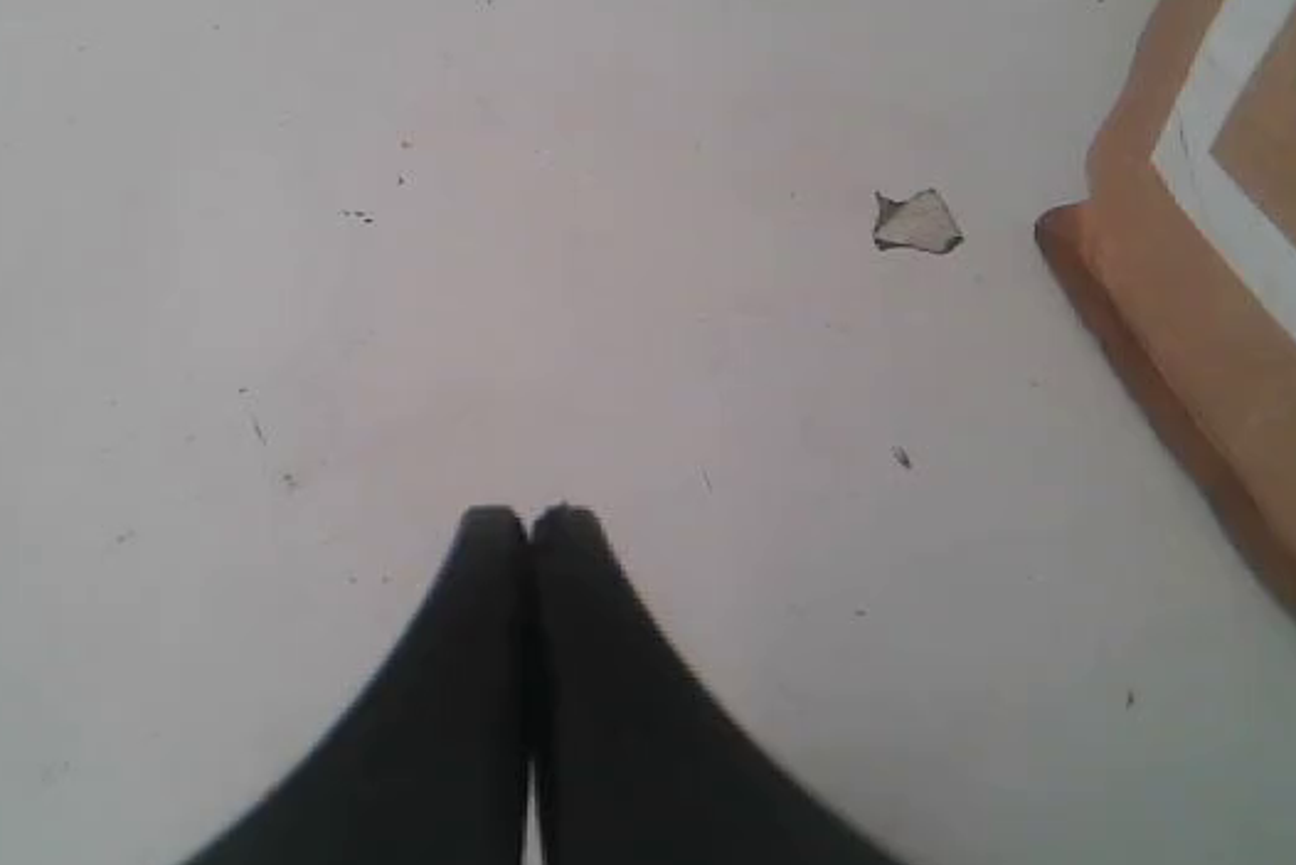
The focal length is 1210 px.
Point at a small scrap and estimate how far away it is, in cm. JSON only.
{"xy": [917, 223], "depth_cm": 27.7}
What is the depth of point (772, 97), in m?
0.311
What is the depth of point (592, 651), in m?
0.088
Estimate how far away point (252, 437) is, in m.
0.253
